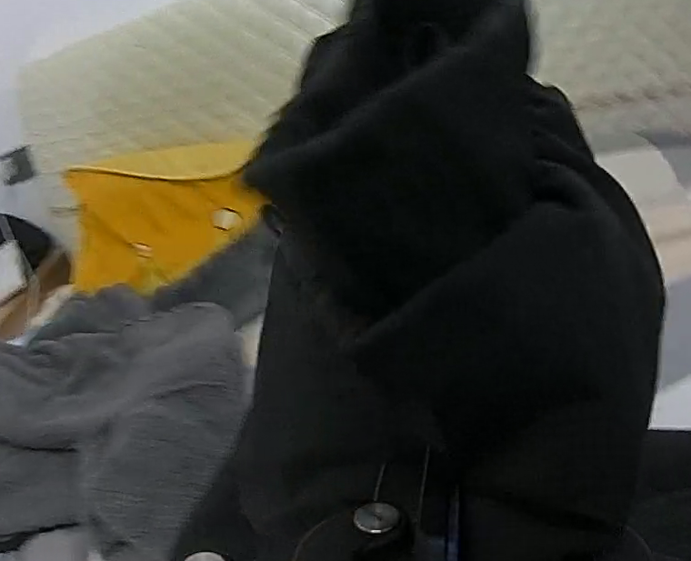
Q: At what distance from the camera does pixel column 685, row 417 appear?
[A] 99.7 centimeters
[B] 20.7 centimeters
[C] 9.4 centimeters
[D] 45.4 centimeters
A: D
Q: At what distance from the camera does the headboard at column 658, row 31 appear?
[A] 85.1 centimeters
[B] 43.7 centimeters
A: A
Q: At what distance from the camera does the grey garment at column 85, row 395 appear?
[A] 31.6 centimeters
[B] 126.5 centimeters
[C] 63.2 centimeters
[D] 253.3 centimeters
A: C
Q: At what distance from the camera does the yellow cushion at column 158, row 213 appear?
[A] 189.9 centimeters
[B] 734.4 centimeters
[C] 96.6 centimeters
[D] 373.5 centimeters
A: C
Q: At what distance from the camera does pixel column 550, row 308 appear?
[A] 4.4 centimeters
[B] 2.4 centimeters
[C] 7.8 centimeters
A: C
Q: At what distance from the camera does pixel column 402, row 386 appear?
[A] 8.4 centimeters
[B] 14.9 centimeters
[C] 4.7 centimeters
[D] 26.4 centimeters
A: A
